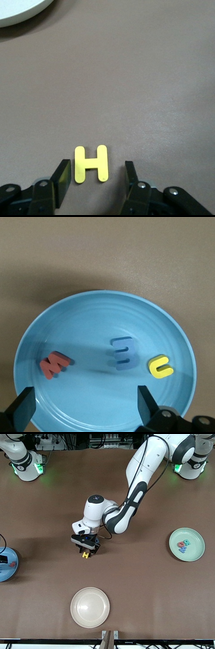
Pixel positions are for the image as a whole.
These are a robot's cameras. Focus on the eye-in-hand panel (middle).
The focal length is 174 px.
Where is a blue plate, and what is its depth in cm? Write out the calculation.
Location: (88, 313)
Edges: (14, 361), (195, 361)
Apparent size = 195 - 14 = 181 px
True size ≈ 19.0 cm
Distance = focal length × true size / apparent size = 174 × 19.0 / 181 = 18.3 cm
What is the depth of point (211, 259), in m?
0.180
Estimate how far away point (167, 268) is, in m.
0.183
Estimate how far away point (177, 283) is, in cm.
18.6
